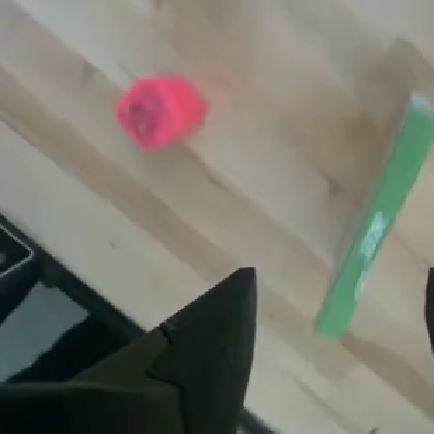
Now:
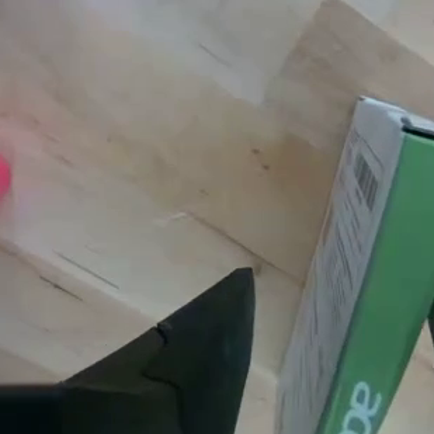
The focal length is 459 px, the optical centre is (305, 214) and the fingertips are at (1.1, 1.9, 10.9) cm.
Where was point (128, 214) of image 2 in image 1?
[265, 145]
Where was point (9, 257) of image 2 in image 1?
[194, 161]
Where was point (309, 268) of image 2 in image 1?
[363, 195]
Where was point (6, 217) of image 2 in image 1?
[200, 137]
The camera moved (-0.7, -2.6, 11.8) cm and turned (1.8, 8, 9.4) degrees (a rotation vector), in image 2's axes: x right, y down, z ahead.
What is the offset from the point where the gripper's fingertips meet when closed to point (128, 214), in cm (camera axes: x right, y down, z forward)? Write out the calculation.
Same point in image 1: (265, 145)
Lens distortion: small
With the camera's turn undone = (265, 145) rotated by (-1.8, -8, -9.4) degrees = (190, 171)
Disparity in x = 190 − 128 = 62 px
Pixels from centre = 190 − 305 = -115 px
Depth = (focal length × move right − pixels from centre × move ahead) / disparity = (459 × (-0.7) − (-115) × 11.8) / 62 = (-321.3 − (-1357)) / 62 = 1035.7 / 62 = 16.7 cm
Right of the camera = (x − centre x) × depth / focal length = (128 − 305) × 16.7 / 459 = -6.4 cm
Down from the camera = (y − centre y) × depth / focal length = (214 − 214) × 16.7 / 459 = 0.0 cm
Offset = (right, down, depth) − fingertips = (-6.4, 0.0, 16.7) − (1.1, 1.9, 10.9) = (-7.5, -1.9, 5.8) cm
Would the fingertips close on that exact spot? no
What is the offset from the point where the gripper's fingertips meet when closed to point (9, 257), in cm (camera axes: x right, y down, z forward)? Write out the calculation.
Same point in image 1: (194, 161)
Lens distortion: small
With the camera's turn undone = (194, 161) rotated by (-1.8, -8, -9.4) degrees = (118, 198)
Disparity in x = 118 − 9 = 109 px
Pixels from centre = 118 − 305 = -187 px
Depth = (focal length × move right − pixels from centre × move ahead) / disparity = (459 × (-0.7) − (-187) × 11.8) / 109 = (-321.3 − (-2206.6)) / 109 = 1885.3 / 109 = 17.3 cm
Right of the camera = (x − centre x) × depth / focal length = (9 − 305) × 17.3 / 459 = -11.2 cm
Down from the camera = (y − centre y) × depth / focal length = (257 − 214) × 17.3 / 459 = 1.6 cm
Offset = (right, down, depth) − fingertips = (-11.2, 1.6, 17.3) − (1.1, 1.9, 10.9) = (-12.3, -0.3, 6.4) cm
Would the fingertips close on that exact spot? no
